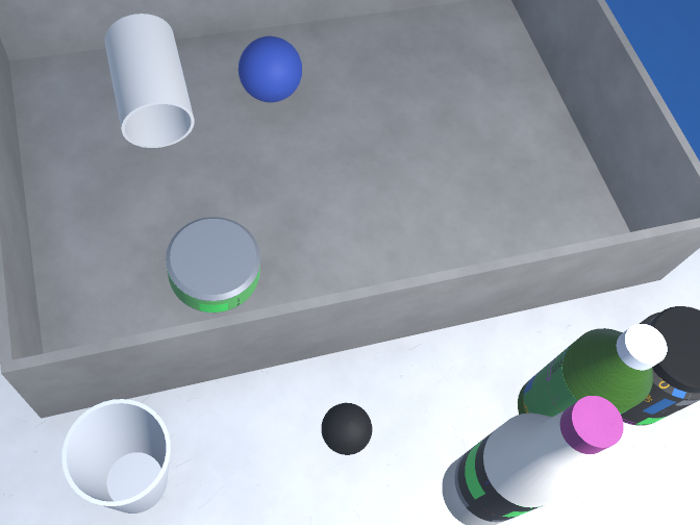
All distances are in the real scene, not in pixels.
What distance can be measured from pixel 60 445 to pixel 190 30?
18.07 inches

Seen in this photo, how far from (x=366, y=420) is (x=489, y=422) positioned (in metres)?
0.123

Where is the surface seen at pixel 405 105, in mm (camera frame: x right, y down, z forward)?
(60, -171, 804)

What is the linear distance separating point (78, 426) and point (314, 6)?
53.6 centimetres

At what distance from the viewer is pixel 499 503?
1.733 ft

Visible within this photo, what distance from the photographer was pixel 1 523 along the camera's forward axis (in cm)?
56.1

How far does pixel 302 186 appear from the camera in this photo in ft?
2.422

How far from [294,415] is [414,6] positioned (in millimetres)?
510

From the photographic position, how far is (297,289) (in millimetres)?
686

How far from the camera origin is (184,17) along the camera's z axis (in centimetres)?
77.8

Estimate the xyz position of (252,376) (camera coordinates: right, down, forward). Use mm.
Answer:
(-86, 101, 645)

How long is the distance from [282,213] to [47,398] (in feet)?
0.920

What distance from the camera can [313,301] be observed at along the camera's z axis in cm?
55.5

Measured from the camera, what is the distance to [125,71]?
2.153 feet

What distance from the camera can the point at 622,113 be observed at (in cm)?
74.5

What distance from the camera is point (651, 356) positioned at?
0.520 m

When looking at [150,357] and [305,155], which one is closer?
[150,357]

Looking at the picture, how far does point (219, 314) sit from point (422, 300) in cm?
18.8

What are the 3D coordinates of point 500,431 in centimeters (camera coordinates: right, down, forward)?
(10.3, 11.6, 50.9)
